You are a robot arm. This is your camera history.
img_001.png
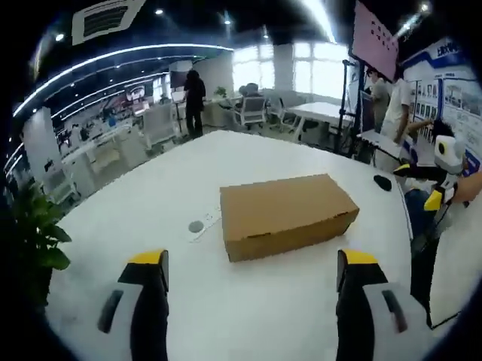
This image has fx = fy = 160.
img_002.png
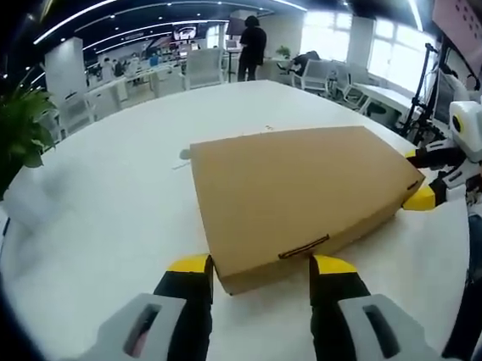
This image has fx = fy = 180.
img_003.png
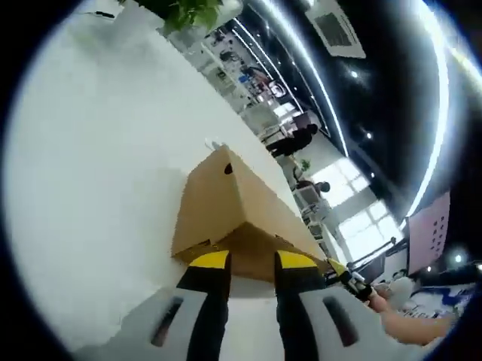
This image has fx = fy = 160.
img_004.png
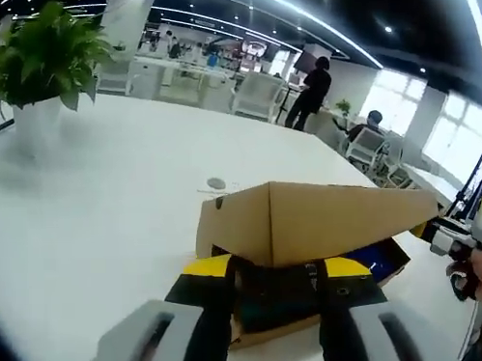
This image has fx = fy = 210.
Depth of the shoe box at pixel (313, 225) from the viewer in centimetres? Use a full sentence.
The shoe box at pixel (313, 225) lies at roughly 9.6cm from the camera.
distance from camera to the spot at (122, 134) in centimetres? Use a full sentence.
Measured from the camera, the spot at (122, 134) is 49.2cm away.
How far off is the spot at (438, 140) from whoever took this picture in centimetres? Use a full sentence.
The distance from the camera to the spot at (438, 140) comes out to 274.5cm.
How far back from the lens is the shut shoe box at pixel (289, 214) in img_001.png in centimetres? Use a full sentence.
Along the camera's viewing axis, the shut shoe box at pixel (289, 214) in img_001.png is 29.6cm out.
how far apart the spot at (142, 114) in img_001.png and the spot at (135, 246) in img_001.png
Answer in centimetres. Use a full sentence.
The distance of the spot at (142, 114) in img_001.png from the spot at (135, 246) in img_001.png is about 189.2cm.
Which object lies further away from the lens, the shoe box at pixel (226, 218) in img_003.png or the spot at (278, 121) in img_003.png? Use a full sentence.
Between the spot at (278, 121) in img_003.png and the shoe box at pixel (226, 218) in img_003.png, the one that lies farther from the camera is the spot at (278, 121) in img_003.png.
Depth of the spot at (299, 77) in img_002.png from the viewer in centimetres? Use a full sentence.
Measured from the camera, the spot at (299, 77) in img_002.png is 244.9cm away.
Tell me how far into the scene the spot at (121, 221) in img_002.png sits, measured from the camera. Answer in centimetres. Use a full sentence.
The camera sees the spot at (121, 221) in img_002.png at a depth of 23.0cm.
